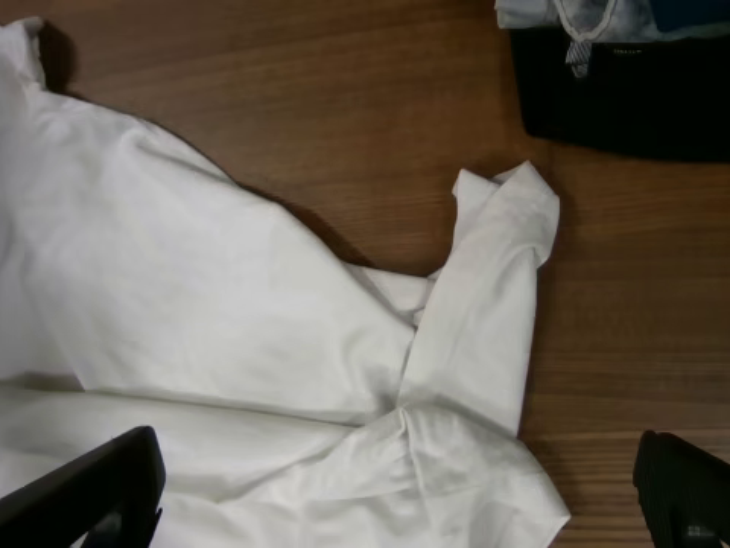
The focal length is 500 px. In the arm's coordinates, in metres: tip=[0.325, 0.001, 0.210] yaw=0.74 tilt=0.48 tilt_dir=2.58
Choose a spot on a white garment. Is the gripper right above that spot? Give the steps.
White garment: pixel (131, 283)
Spot straight below the gripper: (456, 341)
Error right in the image: about -0.234 m
Error up in the image: about 0.033 m
Image right, in the arm's axes = (cos(yaw), sin(yaw)) = (cos(0.74), sin(0.74)) = (0.738, 0.674)
Image up, in the arm's axes = (-sin(yaw), cos(yaw)) = (-0.674, 0.738)
Move = error right * image right + error up * image up = -0.234 * (0.738, 0.674) + 0.033 * (-0.674, 0.738) = (-0.195, -0.133) m
New position = tip + move = (0.325, 0.001) + (-0.195, -0.133) = (0.130, -0.132) m
Distance to move = sqrt((-0.195)^2 + (-0.133)^2) = 0.236 m
Lined up (within 0.02 m)? 0.236 >= 0.02, so no
